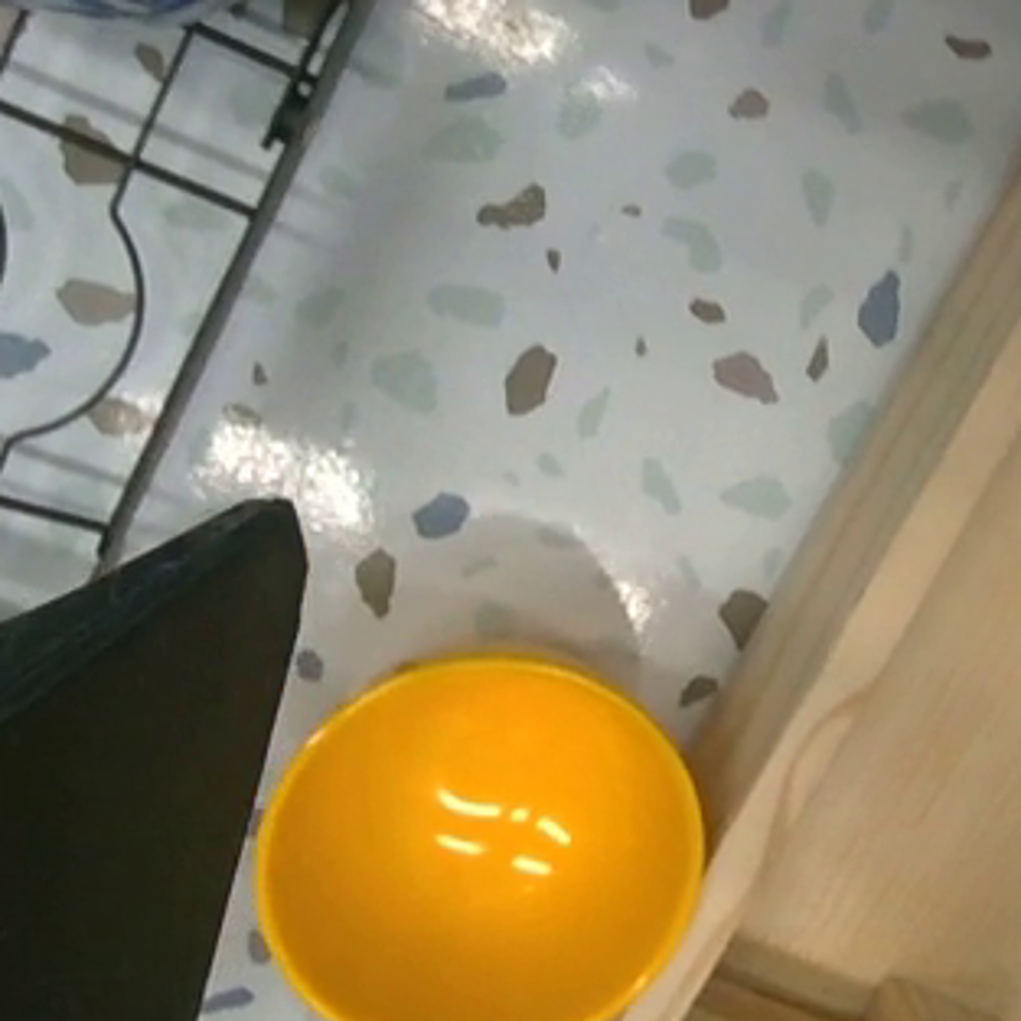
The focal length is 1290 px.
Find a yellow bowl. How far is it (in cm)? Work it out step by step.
Position in the image: (477, 839)
Edge pixels: (324, 1016), (635, 704)
Size in pixels = √((635 − 324)² + (1016 − 704)²) = 441 px
Actual size ≈ 11.0 cm
Depth = focal length × actual size ÷ size in pixels = 1290 × 11.0 ÷ 441 = 32.2 cm
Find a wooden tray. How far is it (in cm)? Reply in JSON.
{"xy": [905, 957], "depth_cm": 40.5}
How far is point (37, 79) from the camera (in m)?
0.32
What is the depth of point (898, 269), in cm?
37.0
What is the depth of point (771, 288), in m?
0.36
